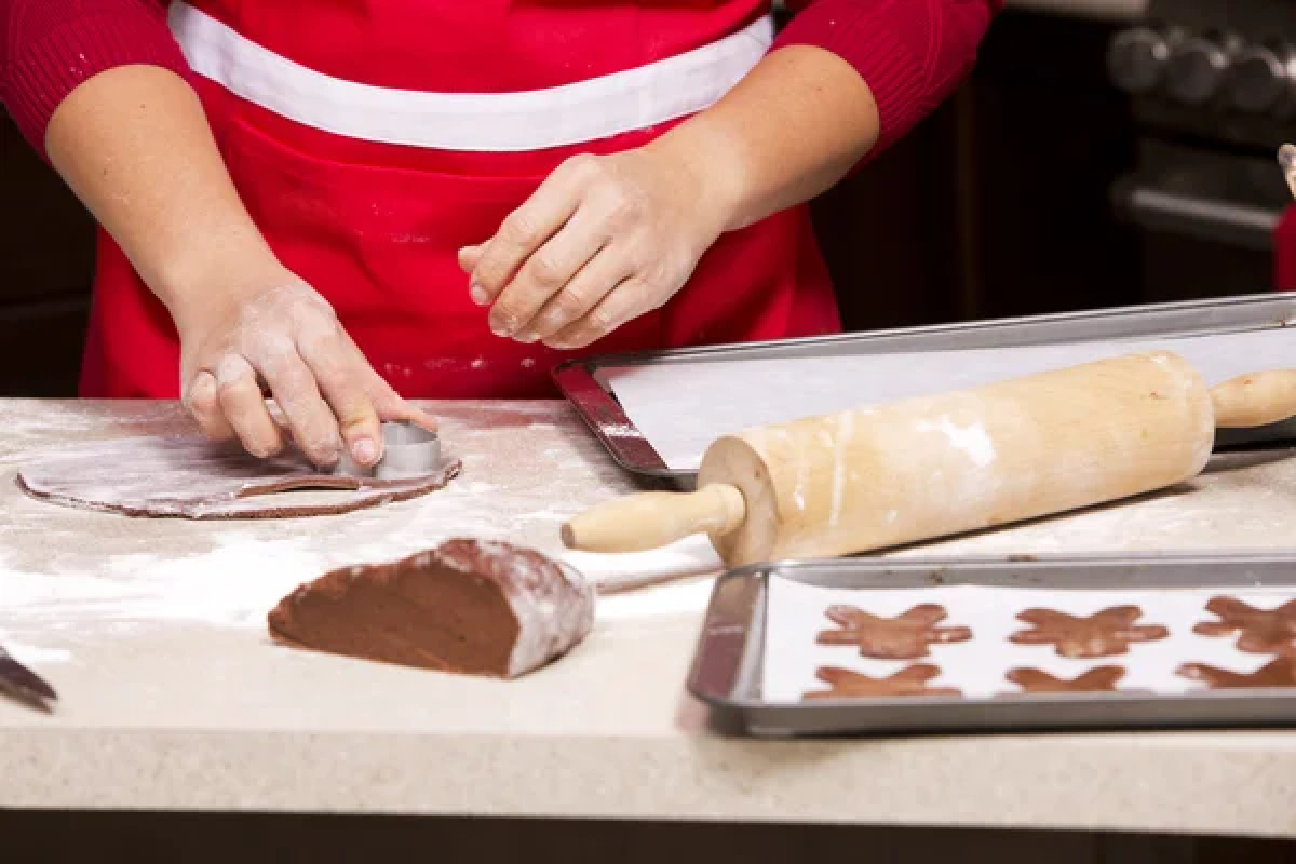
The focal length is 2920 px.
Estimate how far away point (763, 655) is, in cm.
146.4
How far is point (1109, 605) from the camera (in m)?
1.516
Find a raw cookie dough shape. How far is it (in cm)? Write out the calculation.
Location: (208, 480)
Opposite edges: (18, 476), (454, 476)
Size in the image = 454 - 18 = 436 px
Actual size: about 26.8 cm
Depth = focal length * actual size / size in the image = 2920 * 26.8 / 436 = 179.5 cm
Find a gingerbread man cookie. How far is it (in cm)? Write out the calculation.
Location: (878, 685)
Opposite edges: (806, 694), (962, 694)
Size in the image = 962 - 806 = 156 px
Actual size: about 7.6 cm
Depth = focal length * actual size / size in the image = 2920 * 7.6 / 156 = 142.3 cm
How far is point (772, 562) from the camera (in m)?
1.549
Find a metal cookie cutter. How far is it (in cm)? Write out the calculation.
Location: (398, 454)
Opposite edges: (333, 471), (439, 443)
Size in the image = sqrt((439 - 333)^2 + (471 - 443)^2) = 110 px
Actual size: about 6.8 cm
Depth = focal length * actual size / size in the image = 2920 * 6.8 / 110 = 180.5 cm
